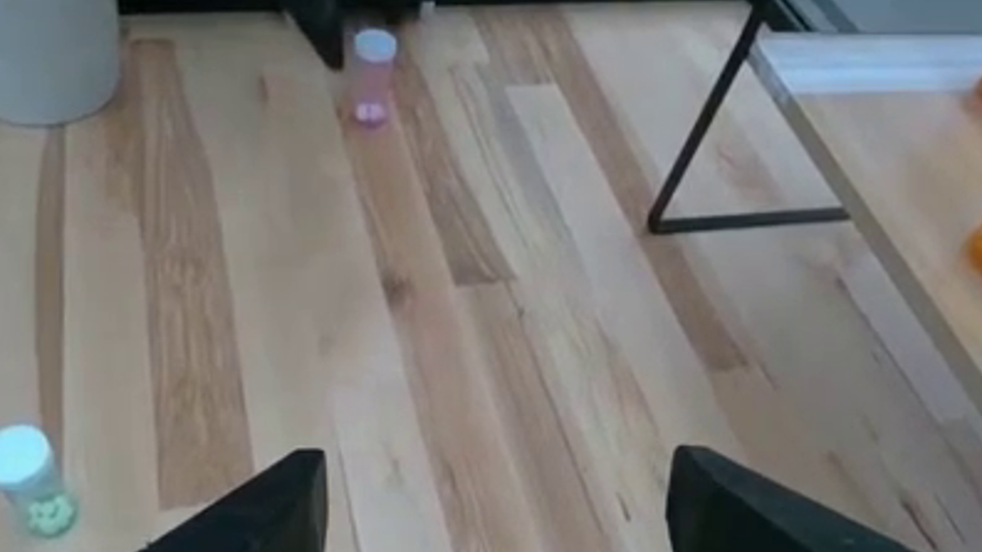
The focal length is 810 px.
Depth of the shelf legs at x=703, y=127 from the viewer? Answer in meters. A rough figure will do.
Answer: 0.47 m
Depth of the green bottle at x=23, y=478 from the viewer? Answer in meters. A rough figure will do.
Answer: 0.32 m
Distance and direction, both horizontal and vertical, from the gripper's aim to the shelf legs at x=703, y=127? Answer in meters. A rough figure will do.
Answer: right 0.15 m, up 0.01 m
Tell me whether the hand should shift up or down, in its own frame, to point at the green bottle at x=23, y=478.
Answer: down
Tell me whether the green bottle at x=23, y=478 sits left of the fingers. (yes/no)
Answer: yes
